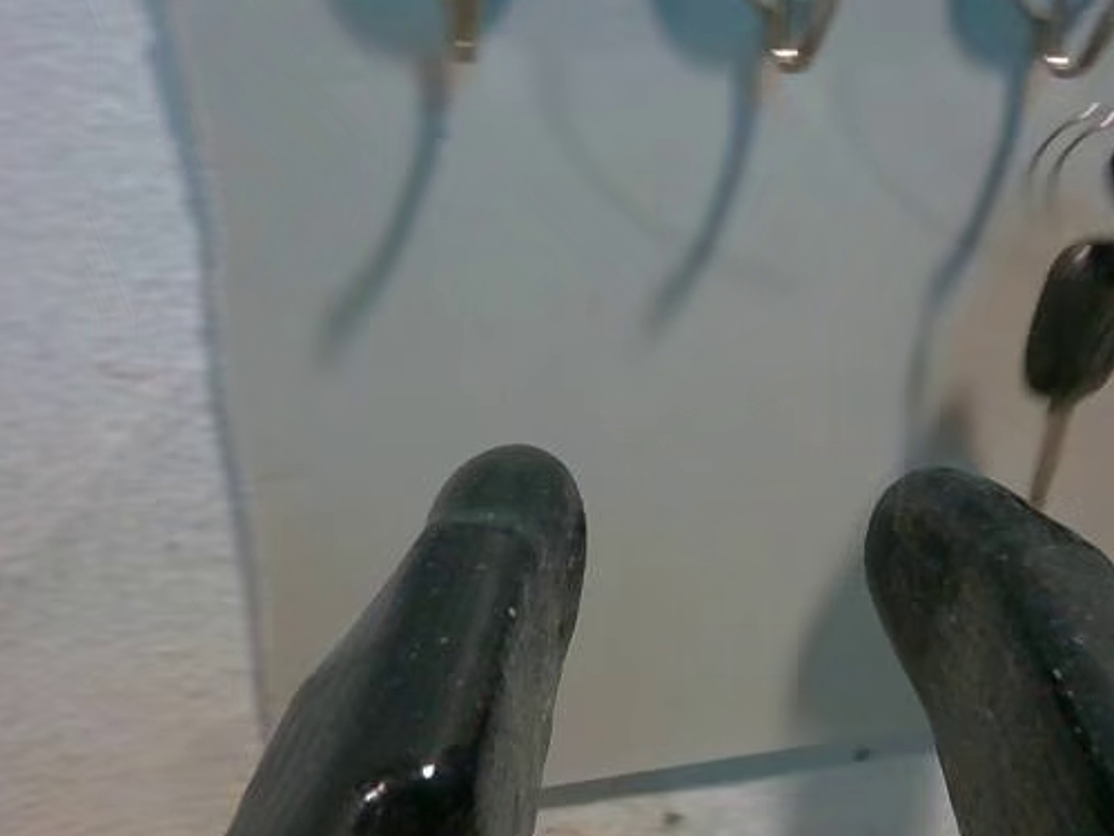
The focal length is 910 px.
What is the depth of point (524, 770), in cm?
7.3
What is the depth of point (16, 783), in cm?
19.9
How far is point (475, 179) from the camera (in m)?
0.182
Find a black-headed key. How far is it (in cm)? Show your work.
Pixel: (1079, 322)
Edges: (1023, 355), (1108, 380)
Size in the image = √((1108 - 1023)² + (380 - 355)²) = 89 px
Actual size ≈ 1.8 cm
Depth = focal length · actual size / size in the image = 910 · 1.8 / 89 = 18.4 cm
